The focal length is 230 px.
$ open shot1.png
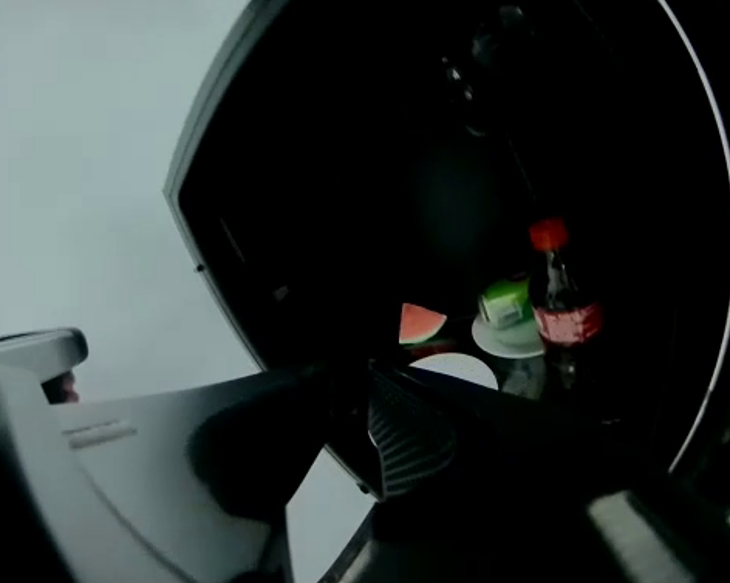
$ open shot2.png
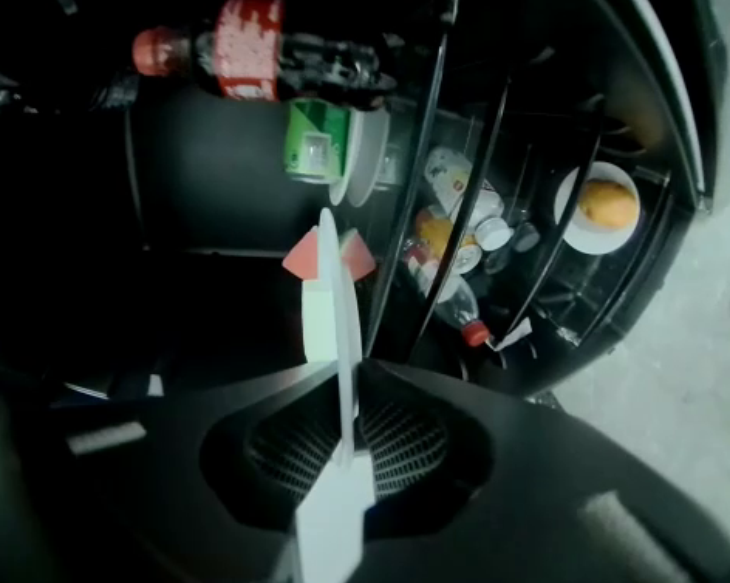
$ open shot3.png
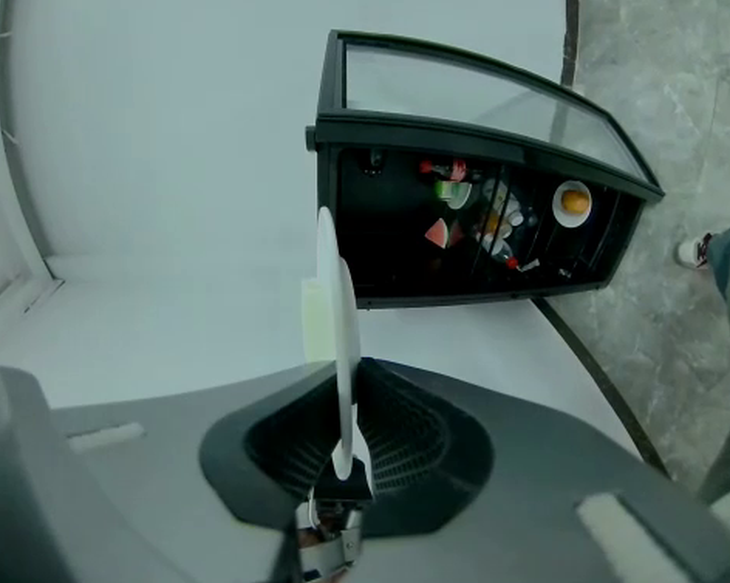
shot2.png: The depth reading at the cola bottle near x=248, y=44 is 2.5 inches.
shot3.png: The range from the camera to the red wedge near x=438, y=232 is 26.1 inches.
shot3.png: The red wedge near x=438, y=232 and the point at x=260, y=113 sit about 25.7 inches from each other.
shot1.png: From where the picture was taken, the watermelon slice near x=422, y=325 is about 14.9 inches away.
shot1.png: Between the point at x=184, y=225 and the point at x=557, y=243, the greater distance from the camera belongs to the point at x=184, y=225.
